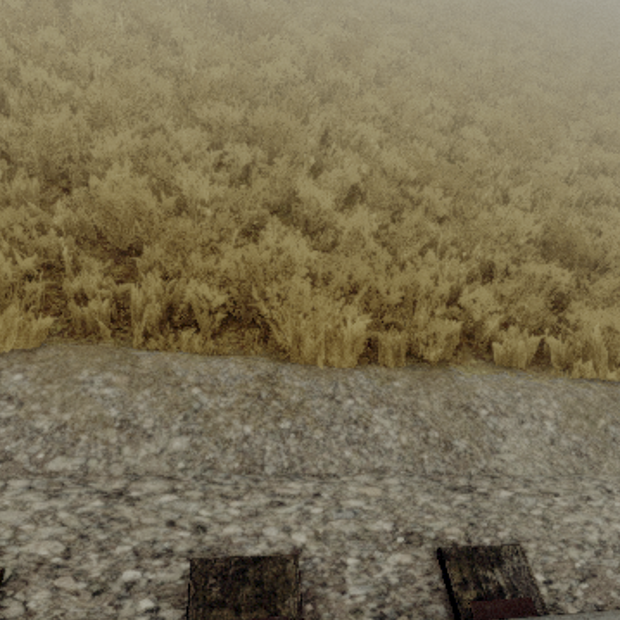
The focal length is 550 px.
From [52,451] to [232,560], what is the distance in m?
1.19

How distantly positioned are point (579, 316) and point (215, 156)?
14.6 ft

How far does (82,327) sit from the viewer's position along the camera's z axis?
4.38 m

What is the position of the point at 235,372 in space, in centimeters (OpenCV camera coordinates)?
(-48, 42, 382)

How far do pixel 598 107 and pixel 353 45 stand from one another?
6298mm

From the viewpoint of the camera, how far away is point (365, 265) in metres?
5.32

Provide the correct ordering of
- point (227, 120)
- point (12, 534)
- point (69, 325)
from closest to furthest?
1. point (12, 534)
2. point (69, 325)
3. point (227, 120)

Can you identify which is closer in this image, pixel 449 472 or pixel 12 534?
pixel 12 534

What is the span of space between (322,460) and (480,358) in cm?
230

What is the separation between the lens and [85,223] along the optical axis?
211 inches

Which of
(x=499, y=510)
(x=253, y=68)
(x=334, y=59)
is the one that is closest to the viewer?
(x=499, y=510)

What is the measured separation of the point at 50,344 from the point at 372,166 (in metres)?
4.60

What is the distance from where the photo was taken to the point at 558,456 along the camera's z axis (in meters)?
3.65

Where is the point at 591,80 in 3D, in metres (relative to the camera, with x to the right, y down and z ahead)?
(7.79, -6.33, 14.55)

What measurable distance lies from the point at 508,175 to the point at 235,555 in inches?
296

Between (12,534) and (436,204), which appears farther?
(436,204)

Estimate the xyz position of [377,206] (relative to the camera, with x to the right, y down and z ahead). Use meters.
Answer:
(0.84, -1.24, 6.61)

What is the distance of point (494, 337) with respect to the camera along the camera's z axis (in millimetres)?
5135

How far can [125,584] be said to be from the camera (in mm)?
2481

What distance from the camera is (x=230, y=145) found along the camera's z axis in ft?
21.9

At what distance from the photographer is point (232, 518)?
2802 millimetres

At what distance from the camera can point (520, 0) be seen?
74.2 ft

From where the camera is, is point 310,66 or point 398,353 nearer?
point 398,353
